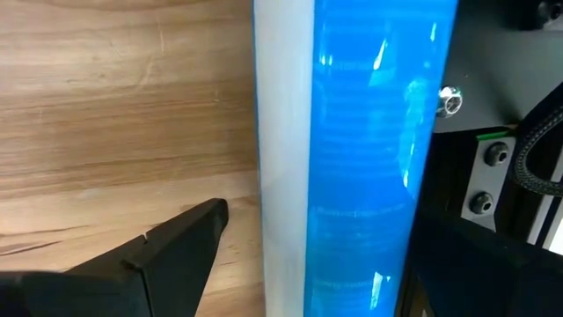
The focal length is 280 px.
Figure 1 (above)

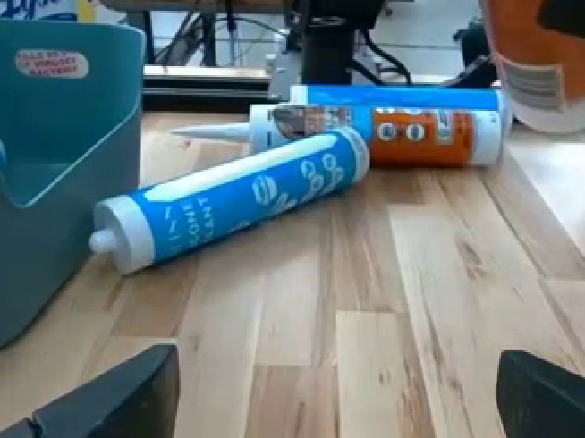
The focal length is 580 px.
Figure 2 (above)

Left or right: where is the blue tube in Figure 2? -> Left
